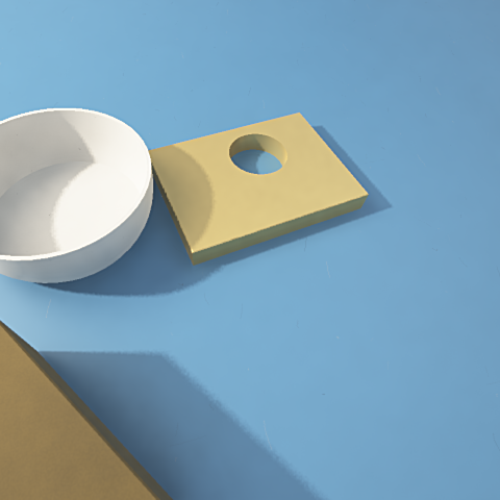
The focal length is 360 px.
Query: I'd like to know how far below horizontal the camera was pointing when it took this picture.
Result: About 56°.
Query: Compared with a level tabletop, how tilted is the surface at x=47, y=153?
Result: About 69°.
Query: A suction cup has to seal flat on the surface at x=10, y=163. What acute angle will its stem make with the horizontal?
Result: About 17°.
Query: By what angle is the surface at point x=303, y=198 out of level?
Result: About 0°.
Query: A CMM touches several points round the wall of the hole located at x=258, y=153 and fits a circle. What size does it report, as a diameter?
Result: About 4 cm.
